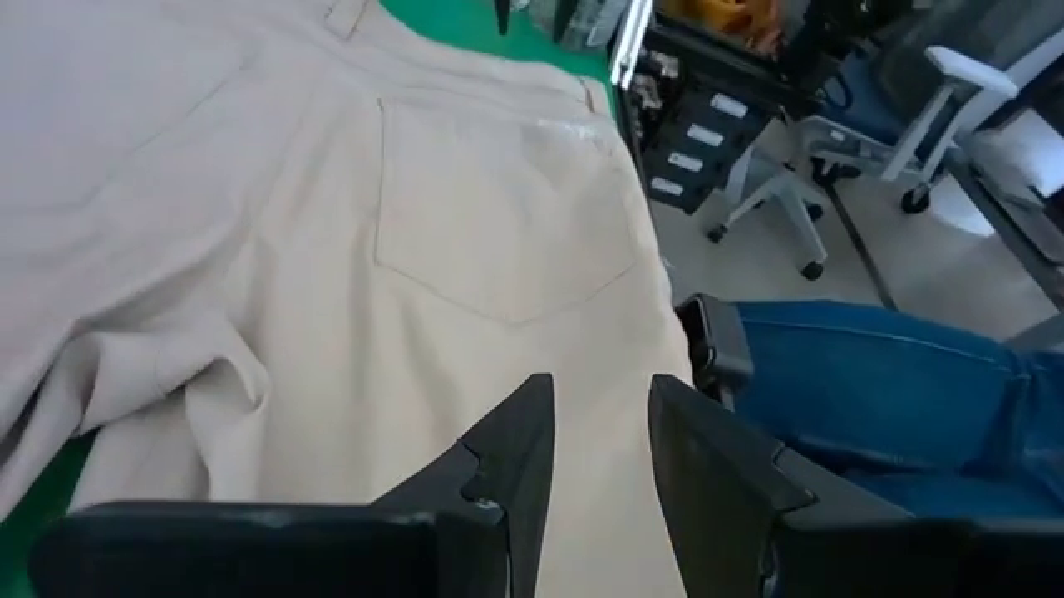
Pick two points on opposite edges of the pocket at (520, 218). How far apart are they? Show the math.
Physical size ≈ 13.6 cm
Endpoints: (382, 205), (627, 228)
Size in pixels = √((627 − 382)² + (228 − 205)²) = 246 px
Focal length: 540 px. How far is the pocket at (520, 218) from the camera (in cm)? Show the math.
Depth = focal length × physical size ÷ size in pixels = 540 × 13.6 ÷ 246 = 29.9 cm
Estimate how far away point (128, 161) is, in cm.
26.0
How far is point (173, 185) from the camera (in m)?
0.262
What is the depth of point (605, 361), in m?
0.240
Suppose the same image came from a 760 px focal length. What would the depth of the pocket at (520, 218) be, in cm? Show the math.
Depth = focal length × physical size ÷ size in pixels = 760 × 13.6 ÷ 246 = 42.0 cm
